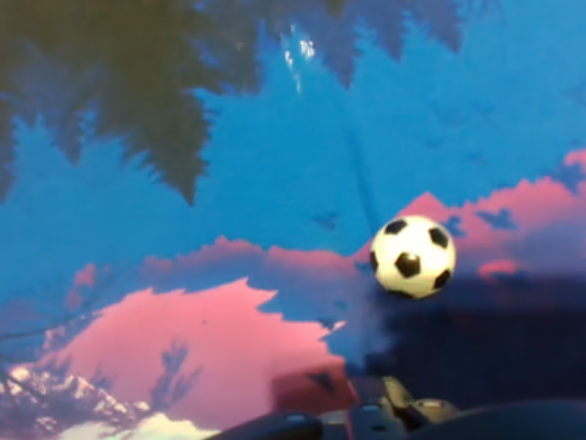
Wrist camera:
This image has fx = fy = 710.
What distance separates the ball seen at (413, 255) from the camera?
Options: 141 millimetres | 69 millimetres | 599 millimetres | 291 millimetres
291 millimetres
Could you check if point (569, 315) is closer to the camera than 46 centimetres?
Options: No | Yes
Yes
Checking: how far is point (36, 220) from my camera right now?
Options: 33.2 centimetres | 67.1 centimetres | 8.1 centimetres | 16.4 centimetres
33.2 centimetres
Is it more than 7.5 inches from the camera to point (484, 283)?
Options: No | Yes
Yes
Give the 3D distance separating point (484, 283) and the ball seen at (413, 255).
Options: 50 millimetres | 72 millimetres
50 millimetres
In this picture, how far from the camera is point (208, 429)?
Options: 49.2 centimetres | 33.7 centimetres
33.7 centimetres
